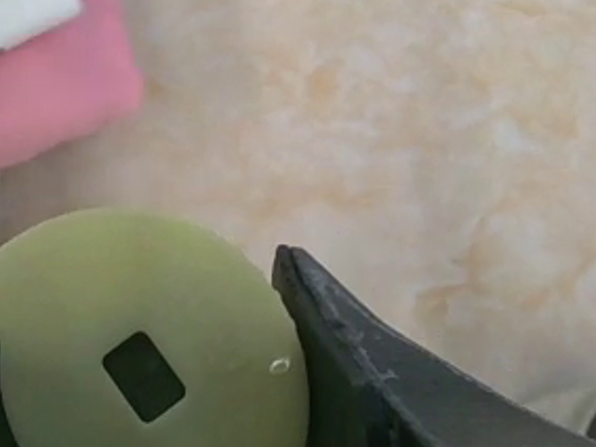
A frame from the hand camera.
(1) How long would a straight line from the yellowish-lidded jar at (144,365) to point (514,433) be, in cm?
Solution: 4.4 centimetres.
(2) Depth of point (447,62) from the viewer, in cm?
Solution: 41.1 centimetres.
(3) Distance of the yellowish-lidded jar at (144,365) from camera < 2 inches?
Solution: No.
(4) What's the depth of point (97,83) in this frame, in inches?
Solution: 11.7 inches.
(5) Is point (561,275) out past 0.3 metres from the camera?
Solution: Yes.
